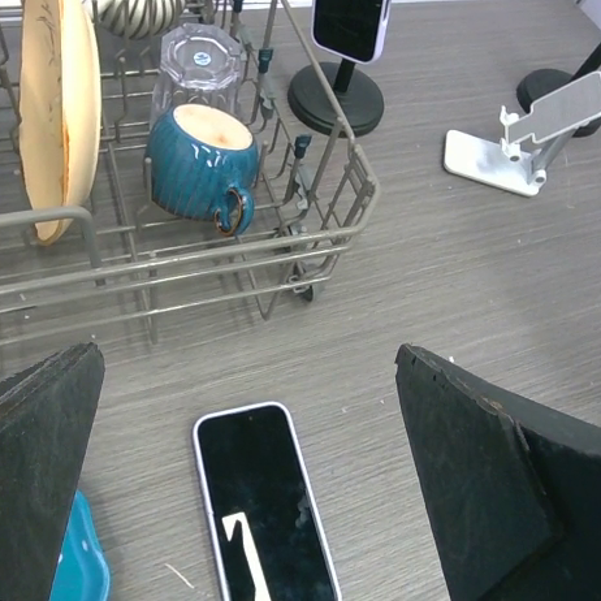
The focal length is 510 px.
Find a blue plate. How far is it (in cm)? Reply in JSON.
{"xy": [83, 578], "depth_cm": 31.1}
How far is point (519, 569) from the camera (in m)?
0.082
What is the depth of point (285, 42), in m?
0.632
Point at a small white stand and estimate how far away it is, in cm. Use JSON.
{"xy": [500, 165], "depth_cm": 56.8}
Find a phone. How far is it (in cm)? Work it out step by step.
Position in the image: (272, 552)
Edge pixels: (209, 521), (312, 499)
Size in the image = sqrt((312 - 209)**2 + (521 - 499)**2) = 105 px
Real size ~ 7.4 cm
Distance from the camera = focal length * real size / size in the image = 510 * 7.4 / 105 = 35.9 cm
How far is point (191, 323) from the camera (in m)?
0.427
